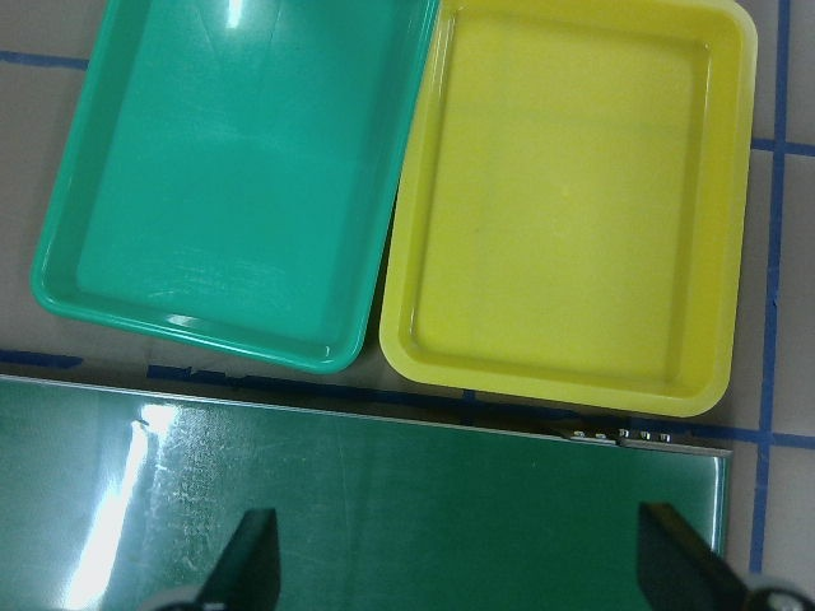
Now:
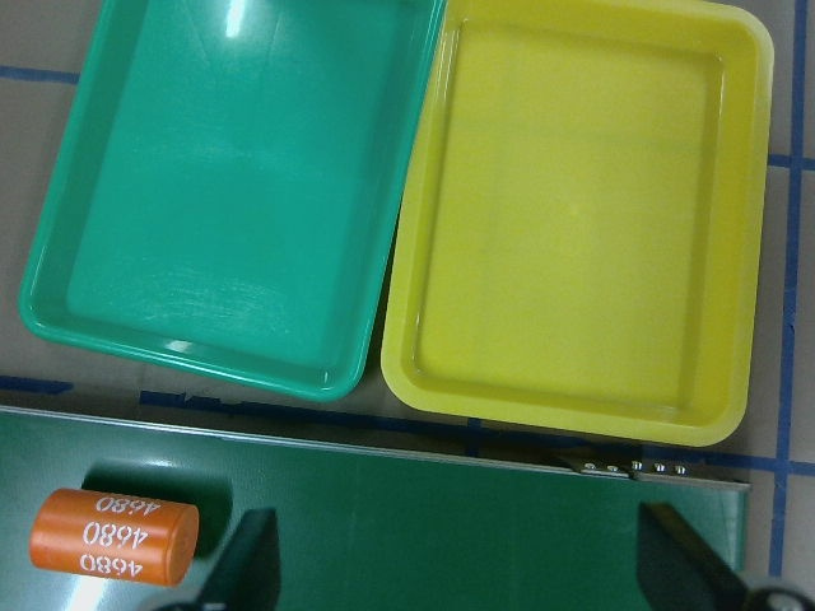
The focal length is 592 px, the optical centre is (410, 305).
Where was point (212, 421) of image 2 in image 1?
[216, 394]
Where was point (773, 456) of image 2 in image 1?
[756, 428]
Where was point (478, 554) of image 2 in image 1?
[472, 516]
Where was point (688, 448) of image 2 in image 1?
[674, 419]
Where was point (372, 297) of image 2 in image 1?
[371, 274]
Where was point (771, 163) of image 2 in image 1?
[754, 146]
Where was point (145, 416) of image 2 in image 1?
[153, 390]
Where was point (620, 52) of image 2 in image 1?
[610, 40]
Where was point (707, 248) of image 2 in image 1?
[693, 229]
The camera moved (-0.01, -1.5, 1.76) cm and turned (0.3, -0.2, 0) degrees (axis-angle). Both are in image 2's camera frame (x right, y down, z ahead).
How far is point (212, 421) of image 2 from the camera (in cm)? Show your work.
In image 1: (216, 394)
Lens distortion: small
Corrected for the turn = (216, 394) rotated by (-0.3, 0.2, 0) degrees = (218, 397)
Disparity in y = 397 - 421 = -24 px
Pixels from centre = 397 - 305 = 92 px
Depth = (focal length × move down - pixels from centre × move ahead) / disparity = (592 × (-1.5) - 92 × 1.76) / (-24) = (-888 - 161.92) / (-24) = -1049.92 / (-24) = 43.7 cm
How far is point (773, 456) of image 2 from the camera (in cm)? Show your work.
In image 1: (756, 428)
Lens distortion: small
Corrected for the turn = (756, 428) rotated by (-0.3, 0.2, 0) degrees = (759, 431)
Disparity in y = 431 - 456 = -25 px
Pixels from centre = 431 - 305 = 126 px
Depth = (focal length × move down - pixels from centre × move ahead) / disparity = (592 × (-1.5) - 126 × 1.76) / (-25) = (-888 - 221.76) / (-25) = -1109.76 / (-25) = 44.4 cm
